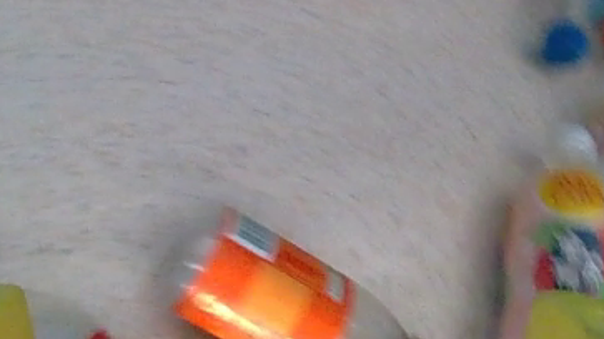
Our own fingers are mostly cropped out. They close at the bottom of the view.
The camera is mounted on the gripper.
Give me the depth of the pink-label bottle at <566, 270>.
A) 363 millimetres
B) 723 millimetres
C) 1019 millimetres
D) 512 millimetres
A
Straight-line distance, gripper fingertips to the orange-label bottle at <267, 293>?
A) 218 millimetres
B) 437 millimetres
A
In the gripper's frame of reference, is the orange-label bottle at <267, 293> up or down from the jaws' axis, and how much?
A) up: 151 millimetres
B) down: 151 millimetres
B
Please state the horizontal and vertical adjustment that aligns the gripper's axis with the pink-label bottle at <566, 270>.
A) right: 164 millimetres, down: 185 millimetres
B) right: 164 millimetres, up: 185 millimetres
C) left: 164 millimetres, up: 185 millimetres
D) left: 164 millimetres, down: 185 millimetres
A
